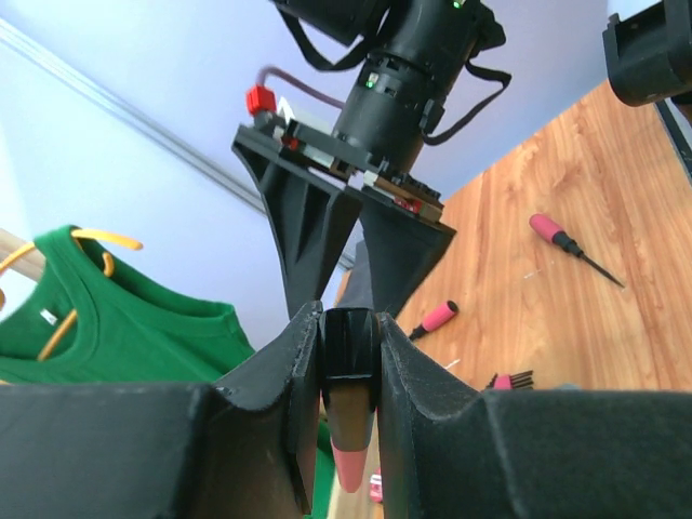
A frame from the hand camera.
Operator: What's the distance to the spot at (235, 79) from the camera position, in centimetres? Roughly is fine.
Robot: 80 centimetres
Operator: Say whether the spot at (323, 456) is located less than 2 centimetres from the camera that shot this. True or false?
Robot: false
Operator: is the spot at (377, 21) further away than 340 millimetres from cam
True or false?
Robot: false
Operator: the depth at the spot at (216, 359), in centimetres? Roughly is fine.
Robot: 49 centimetres
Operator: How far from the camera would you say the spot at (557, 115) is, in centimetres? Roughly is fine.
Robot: 70 centimetres
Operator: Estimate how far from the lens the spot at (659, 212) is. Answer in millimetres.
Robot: 399 millimetres
